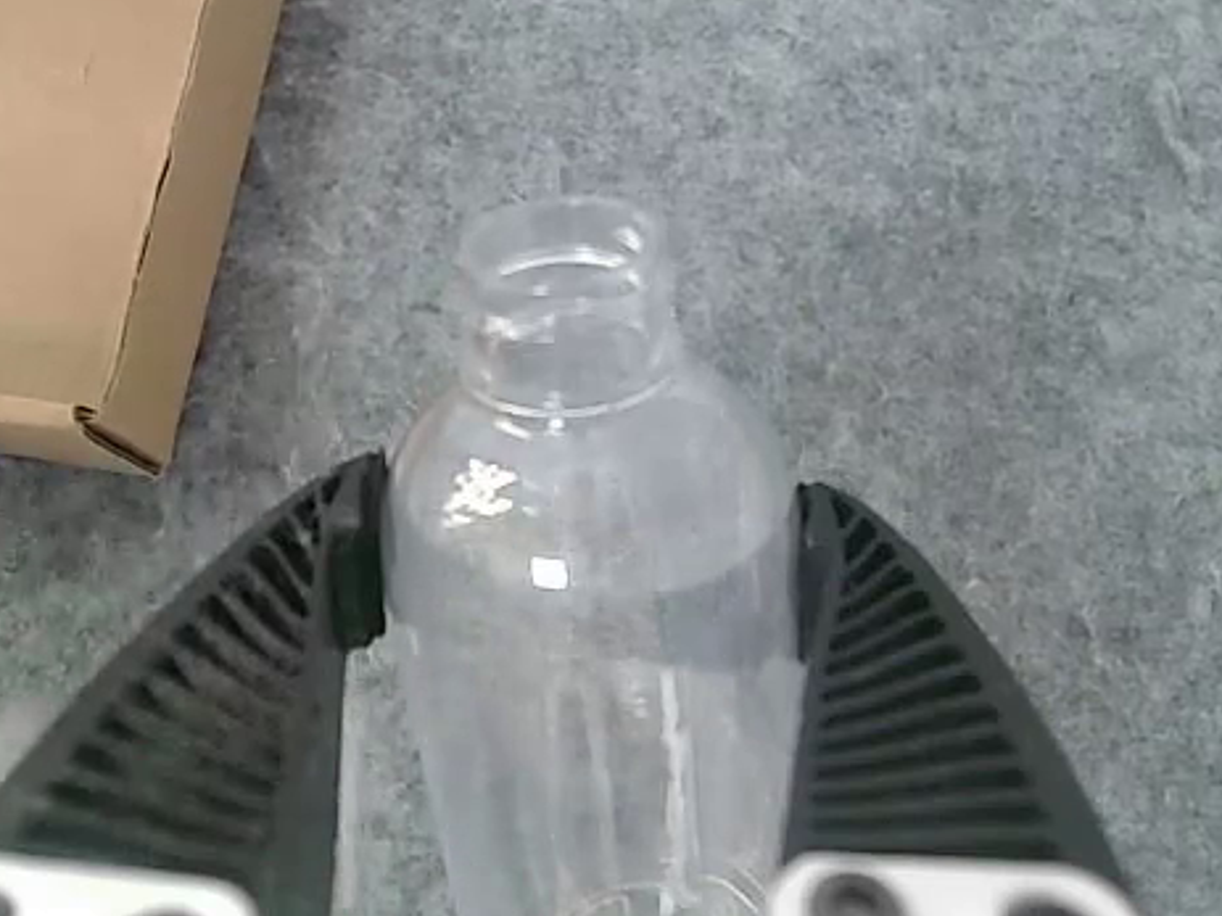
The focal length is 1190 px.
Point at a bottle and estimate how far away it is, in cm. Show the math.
Pixel: (592, 542)
Edge pixels: (389, 574), (790, 574)
Apparent span = 790 - 389 = 401 px
Physical span ≈ 4.5 cm
Depth = focal length * physical span / apparent span = 1190 * 4.5 / 401 = 13.4 cm
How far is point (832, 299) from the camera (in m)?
0.285
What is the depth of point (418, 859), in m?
0.242
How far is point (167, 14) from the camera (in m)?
0.298
